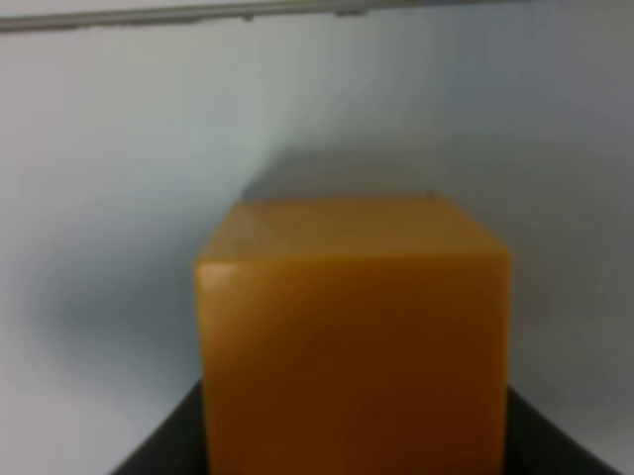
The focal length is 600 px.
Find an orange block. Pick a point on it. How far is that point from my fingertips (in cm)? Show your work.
Where the fingertips would meet: at (331, 388), depth ≈ 12.0 cm
Orange block: at (353, 314), depth ≈ 8.9 cm
Forward = object depth − fingertip depth = 8.9 − 12.0 = -3.1 cm
Right of the fingertips ≈ 0.3 cm
Down from the fingertips ≈ -1.9 cm
Distance = √(forward² + right² + down²) = √((-3.1)² + 0.3² + (-1.9)²) = 3.6 cm
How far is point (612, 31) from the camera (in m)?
0.113
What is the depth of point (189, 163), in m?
0.126
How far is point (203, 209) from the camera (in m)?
0.128
